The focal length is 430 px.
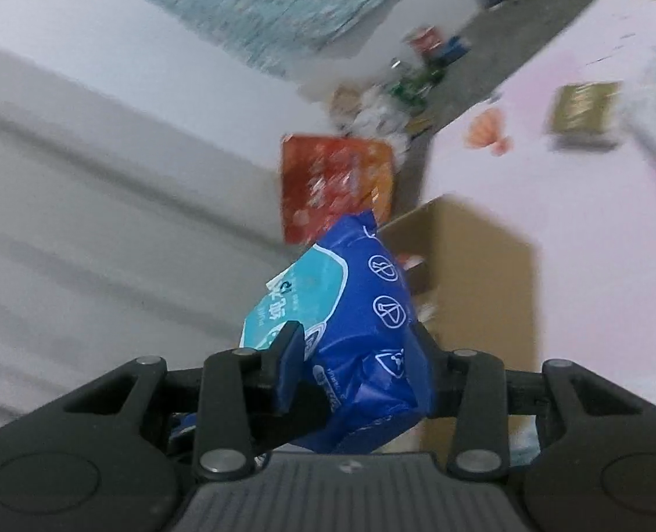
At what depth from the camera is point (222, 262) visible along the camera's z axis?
5.750ft

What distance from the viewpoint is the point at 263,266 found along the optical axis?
1.852m

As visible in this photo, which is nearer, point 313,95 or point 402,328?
point 402,328

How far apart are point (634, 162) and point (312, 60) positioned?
1871 mm

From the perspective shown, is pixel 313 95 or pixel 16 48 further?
pixel 313 95

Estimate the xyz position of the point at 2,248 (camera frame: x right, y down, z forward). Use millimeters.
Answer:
(-1191, -45, 1268)

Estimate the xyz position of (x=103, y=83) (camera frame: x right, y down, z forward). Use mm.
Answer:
(-917, -721, 1483)

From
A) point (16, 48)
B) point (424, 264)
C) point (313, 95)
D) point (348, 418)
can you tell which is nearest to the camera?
point (348, 418)

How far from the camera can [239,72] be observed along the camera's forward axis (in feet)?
6.281

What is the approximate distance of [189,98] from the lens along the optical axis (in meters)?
1.716

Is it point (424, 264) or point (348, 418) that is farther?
point (424, 264)

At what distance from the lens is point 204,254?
1.722 meters

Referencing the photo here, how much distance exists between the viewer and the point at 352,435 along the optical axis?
13.8cm

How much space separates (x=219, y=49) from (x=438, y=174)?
1.791m

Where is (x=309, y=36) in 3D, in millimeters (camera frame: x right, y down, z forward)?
(-94, -1048, 1805)

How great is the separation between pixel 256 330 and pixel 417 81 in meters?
1.748

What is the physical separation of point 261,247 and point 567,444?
1.853 metres

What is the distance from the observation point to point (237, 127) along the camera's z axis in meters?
1.814

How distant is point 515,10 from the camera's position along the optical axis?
1.266 meters

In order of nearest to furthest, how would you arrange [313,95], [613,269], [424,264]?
[613,269] → [424,264] → [313,95]

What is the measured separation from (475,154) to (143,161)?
5.223ft

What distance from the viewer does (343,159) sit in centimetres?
161.0

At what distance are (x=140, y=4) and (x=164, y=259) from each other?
1.242 metres
